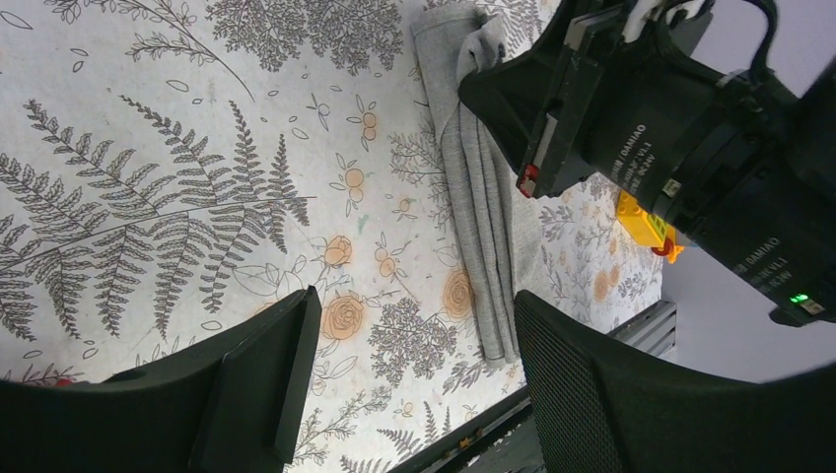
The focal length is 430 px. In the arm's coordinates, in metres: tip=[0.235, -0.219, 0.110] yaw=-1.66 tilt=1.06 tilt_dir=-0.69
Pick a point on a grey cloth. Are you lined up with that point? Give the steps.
Grey cloth: at (456, 33)
Where the gripper would land if lowered straight down: (279, 267)
Gap right in the picture ≈ 0.109 m
Gap up in the picture ≈ 0.142 m
Picture right, in the arm's axes = (cos(yaw), sin(yaw)) = (cos(-1.66), sin(-1.66)) = (-0.089, -0.996)
Picture up, in the arm's axes = (-sin(yaw), cos(yaw)) = (0.996, -0.089)
Move = gap right · picture right + gap up · picture up = 0.109 · (-0.089, -0.996) + 0.142 · (0.996, -0.089) = (0.132, -0.121) m
New position = tip + move = (0.235, -0.219) + (0.132, -0.121) = (0.367, -0.340) m
Distance to move = √(0.132² + (-0.121)²) = 0.179 m
Lined up (within 0.02 m)? 0.179 ≥ 0.02, so no
